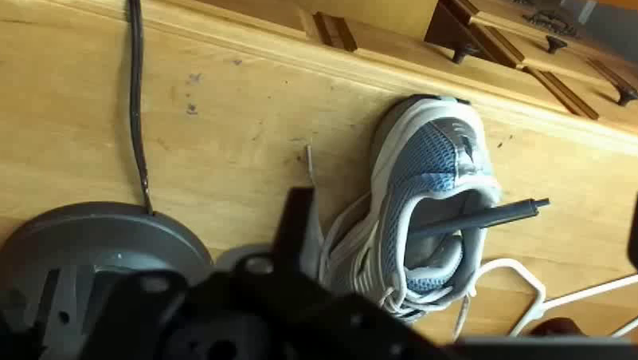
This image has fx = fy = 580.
Operator: Point [183, 234] or point [112, 312]: which one is farther away from the camera?
Robot: point [183, 234]
Operator: Point [547, 55] and point [471, 67]: which one is nearer to the camera?
Robot: point [471, 67]
Operator: Point [138, 83] to point [131, 311], how far (millimeters)?
Robot: 327 mm
Operator: Point [138, 83] or point [131, 311]: which one is nearer the camera?
Robot: point [131, 311]
Operator: Depth estimate for point [50, 338], please. [millimeters]
Robot: 458 mm
